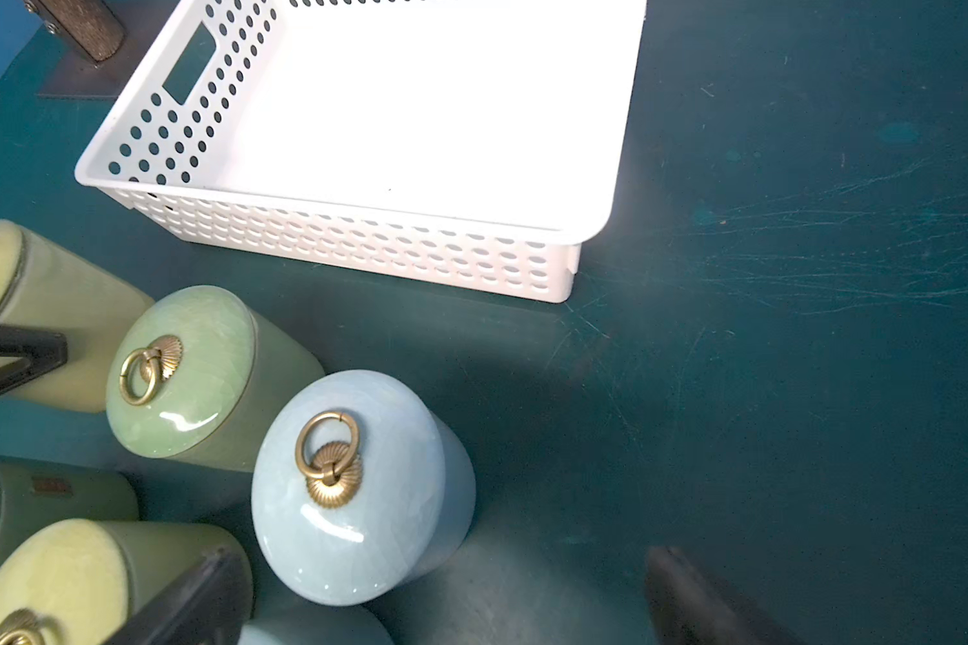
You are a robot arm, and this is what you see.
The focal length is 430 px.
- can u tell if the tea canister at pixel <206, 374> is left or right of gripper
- Left!
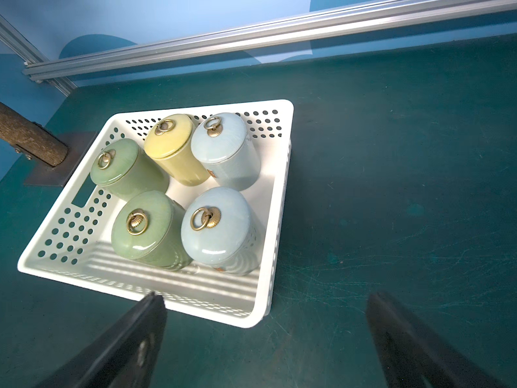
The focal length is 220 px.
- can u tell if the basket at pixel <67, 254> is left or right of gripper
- Left!
